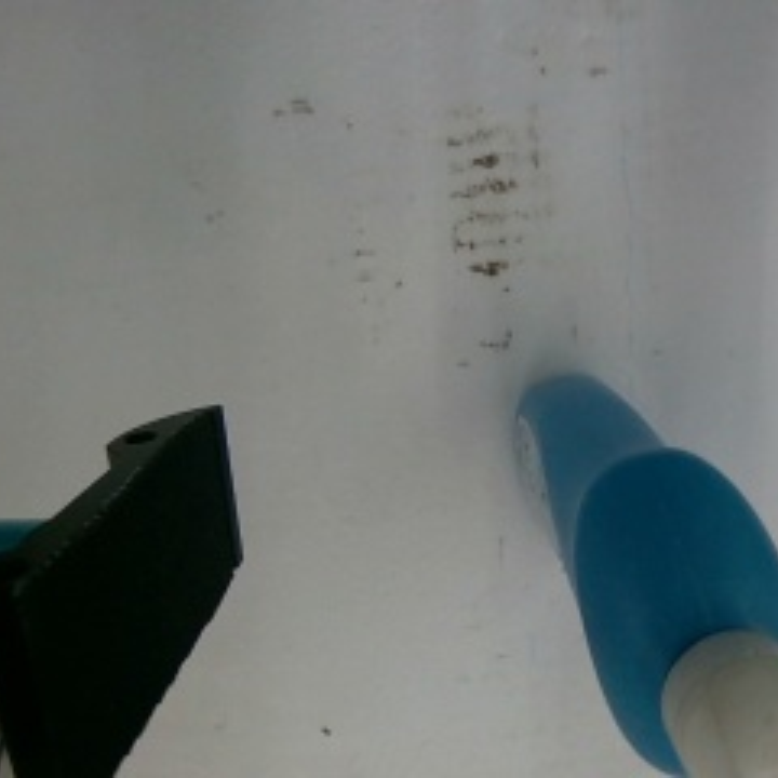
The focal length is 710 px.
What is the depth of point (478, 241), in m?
0.31
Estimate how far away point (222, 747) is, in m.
0.33
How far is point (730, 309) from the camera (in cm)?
31.9
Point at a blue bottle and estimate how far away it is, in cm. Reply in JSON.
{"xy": [718, 701], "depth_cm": 13.9}
